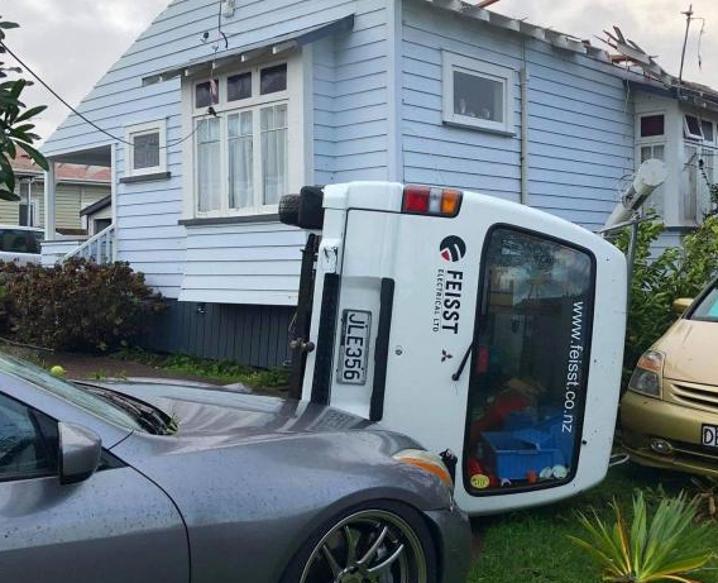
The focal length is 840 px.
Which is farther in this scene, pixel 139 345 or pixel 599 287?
pixel 139 345

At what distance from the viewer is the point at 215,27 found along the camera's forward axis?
10.4m

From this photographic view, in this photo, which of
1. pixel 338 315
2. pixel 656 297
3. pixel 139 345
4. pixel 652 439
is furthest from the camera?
pixel 139 345

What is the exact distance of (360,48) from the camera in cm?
876

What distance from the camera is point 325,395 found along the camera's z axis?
13.9ft

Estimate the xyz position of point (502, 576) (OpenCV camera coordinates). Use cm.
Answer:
(70, 139, 411)

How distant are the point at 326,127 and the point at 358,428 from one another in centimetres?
586

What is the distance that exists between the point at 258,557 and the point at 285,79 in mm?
6861

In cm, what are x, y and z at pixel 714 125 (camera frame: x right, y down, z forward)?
(549, -255, 1288)

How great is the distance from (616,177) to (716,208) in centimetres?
186

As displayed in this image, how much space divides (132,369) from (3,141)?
7.29m

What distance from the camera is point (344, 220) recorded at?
425 centimetres

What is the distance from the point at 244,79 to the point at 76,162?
18.8 feet

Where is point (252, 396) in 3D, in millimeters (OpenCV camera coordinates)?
(-516, 507, 4061)

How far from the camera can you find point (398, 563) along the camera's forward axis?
3288mm

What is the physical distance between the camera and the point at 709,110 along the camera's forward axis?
12462 mm

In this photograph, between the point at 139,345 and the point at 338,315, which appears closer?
the point at 338,315

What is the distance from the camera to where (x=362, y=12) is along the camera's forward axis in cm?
870

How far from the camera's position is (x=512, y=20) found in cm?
940

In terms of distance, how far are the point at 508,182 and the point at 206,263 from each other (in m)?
3.66

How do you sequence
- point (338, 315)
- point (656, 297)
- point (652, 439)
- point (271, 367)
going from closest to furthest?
point (338, 315) < point (652, 439) < point (656, 297) < point (271, 367)

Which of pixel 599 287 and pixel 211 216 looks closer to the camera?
pixel 599 287

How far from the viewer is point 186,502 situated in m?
2.75
